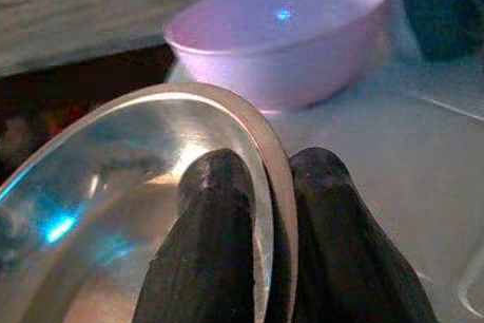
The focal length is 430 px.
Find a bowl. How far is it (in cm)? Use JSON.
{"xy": [259, 50], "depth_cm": 22.6}
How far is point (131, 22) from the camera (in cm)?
57.7
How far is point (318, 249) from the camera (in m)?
0.067
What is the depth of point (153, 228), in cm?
15.6
